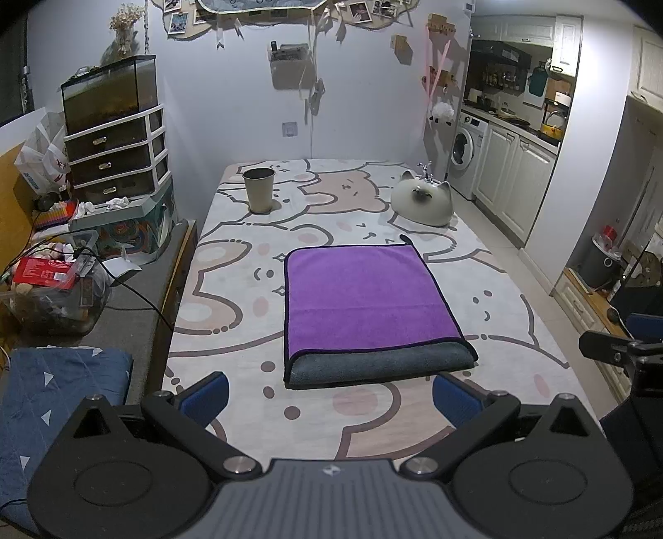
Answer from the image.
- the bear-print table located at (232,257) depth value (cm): 63.1
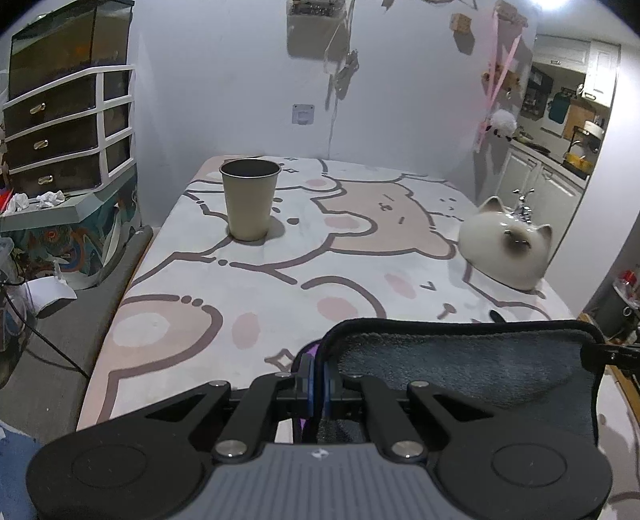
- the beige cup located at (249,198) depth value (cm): 37.6
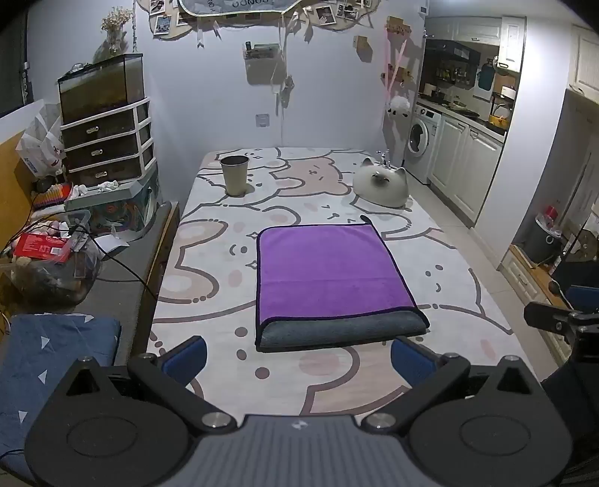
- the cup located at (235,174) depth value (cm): 73.9
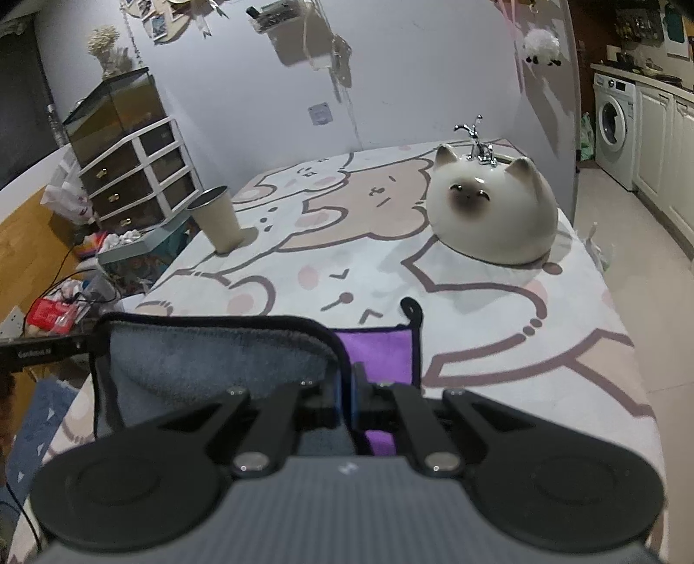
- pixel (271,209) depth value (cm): 64.6
